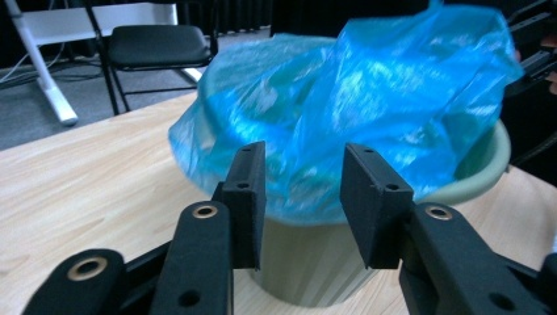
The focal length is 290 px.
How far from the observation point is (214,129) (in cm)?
17.2

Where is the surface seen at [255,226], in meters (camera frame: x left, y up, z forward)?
(0.006, -0.018, 0.077)

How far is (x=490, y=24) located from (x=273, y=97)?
0.579ft

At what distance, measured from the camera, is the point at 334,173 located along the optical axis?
156 mm

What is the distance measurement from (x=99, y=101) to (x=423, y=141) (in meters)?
1.777

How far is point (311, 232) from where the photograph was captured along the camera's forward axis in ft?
0.621

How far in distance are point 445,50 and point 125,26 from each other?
139.5cm

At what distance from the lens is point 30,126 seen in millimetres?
1341

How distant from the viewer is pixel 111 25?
1587mm

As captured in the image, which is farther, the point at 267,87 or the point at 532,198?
the point at 532,198

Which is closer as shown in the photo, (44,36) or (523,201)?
(523,201)

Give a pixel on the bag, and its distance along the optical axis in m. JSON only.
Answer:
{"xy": [368, 99], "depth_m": 0.182}

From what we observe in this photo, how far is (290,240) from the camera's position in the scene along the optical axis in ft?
0.669

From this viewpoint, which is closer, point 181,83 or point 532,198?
point 532,198

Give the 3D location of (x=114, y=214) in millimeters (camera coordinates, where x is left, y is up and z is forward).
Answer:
(194, -67, 337)

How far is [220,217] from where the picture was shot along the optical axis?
6.8 centimetres

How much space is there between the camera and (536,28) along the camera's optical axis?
276 mm

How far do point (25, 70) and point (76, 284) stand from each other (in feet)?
7.150
